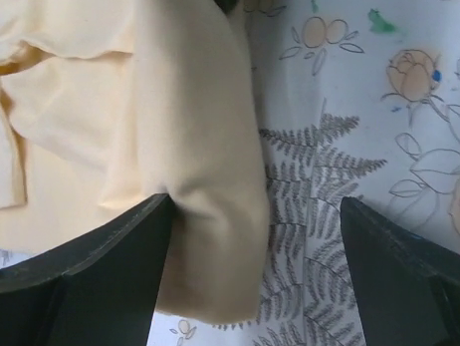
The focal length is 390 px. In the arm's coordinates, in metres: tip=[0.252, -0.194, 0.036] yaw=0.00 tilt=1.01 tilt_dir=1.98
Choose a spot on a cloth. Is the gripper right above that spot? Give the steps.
Cloth: pixel (115, 103)
Spot straight below the gripper: (257, 204)
Offset right in the picture ≈ -0.110 m
Offset up in the picture ≈ 0.049 m
Picture right, in the arm's axes = (cos(yaw), sin(yaw)) = (cos(0.00), sin(0.00)) = (1.000, 0.000)
Picture up, in the arm's axes = (-sin(yaw), cos(yaw)) = (0.000, 1.000)
Move = offset right × picture right + offset up × picture up = -0.110 × (1.000, 0.000) + 0.049 × (0.000, 1.000) = (-0.110, 0.049) m
New position = tip + move = (0.252, -0.194) + (-0.110, 0.049) = (0.142, -0.145) m
Distance to move = √((-0.110)² + 0.049²) = 0.120 m
Lined up (within 0.02 m)? 0.120 ≥ 0.02, so no
